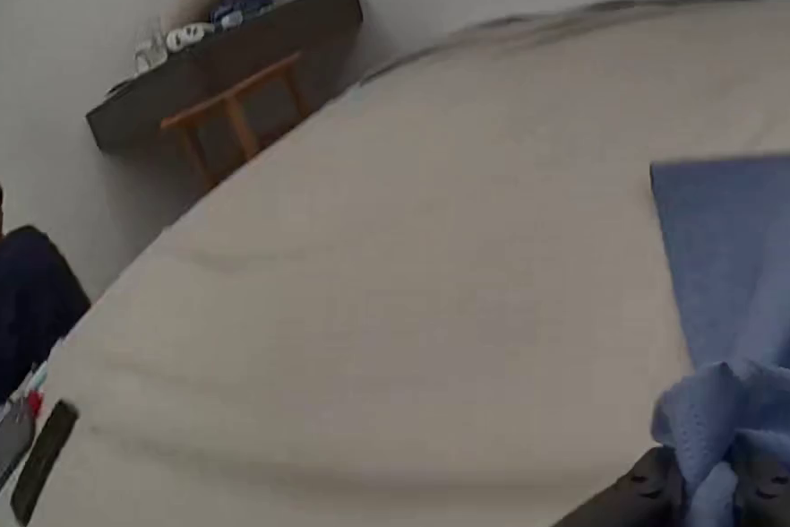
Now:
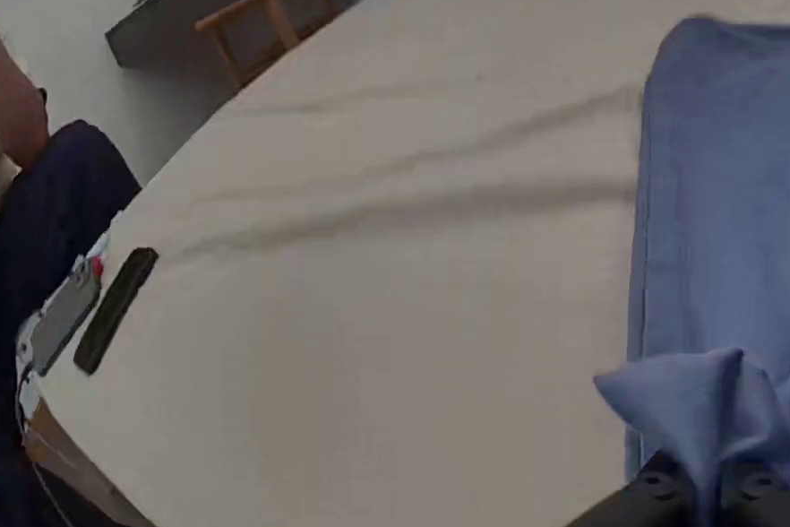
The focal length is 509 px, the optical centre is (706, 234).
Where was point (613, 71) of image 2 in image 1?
[519, 263]
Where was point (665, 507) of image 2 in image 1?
on the gripper
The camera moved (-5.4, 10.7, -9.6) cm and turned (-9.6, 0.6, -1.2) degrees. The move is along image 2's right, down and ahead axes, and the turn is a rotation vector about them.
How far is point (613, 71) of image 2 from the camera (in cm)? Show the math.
Same point in image 1: (519, 263)
Lens distortion: too large to triangulate
Depth: about 44.5 cm
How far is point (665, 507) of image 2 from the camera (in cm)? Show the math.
Same point in image 1: it moves with the camera, so can't triangulate
Depth: about 8.5 cm
